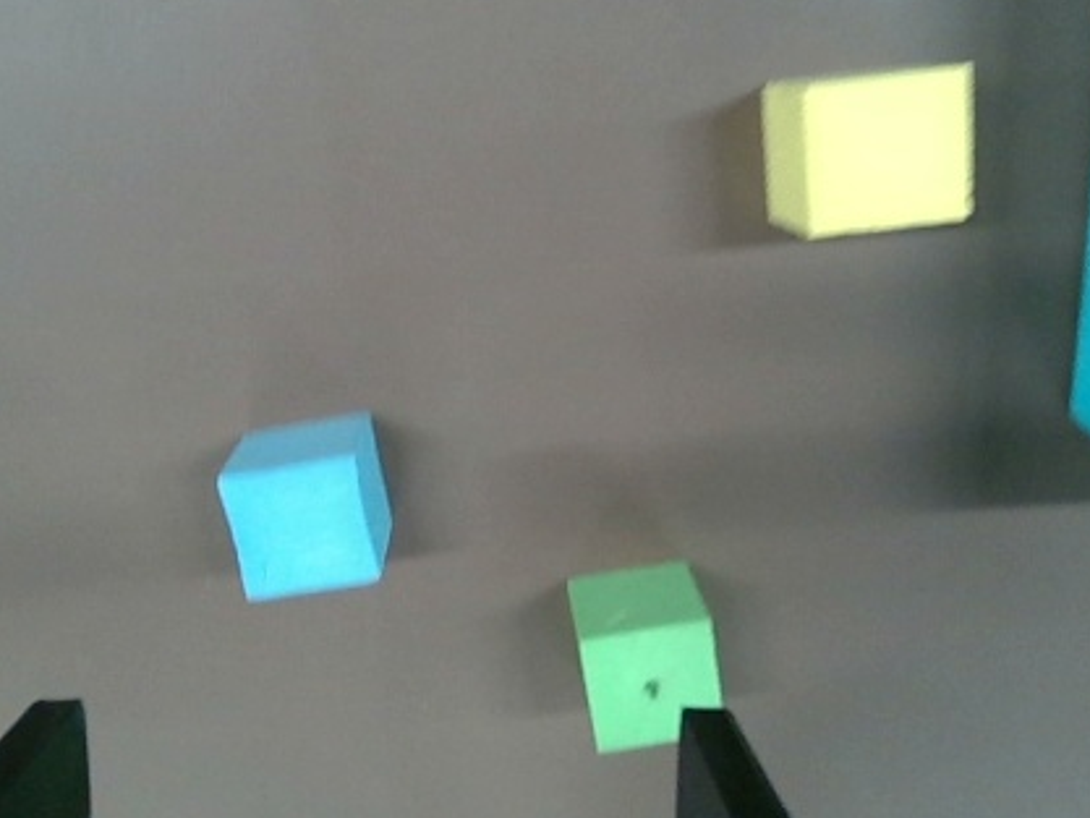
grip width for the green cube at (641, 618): 6.1 centimeters
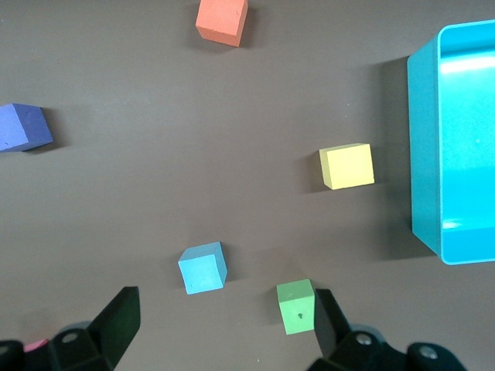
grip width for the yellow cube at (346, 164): 7.5 centimeters
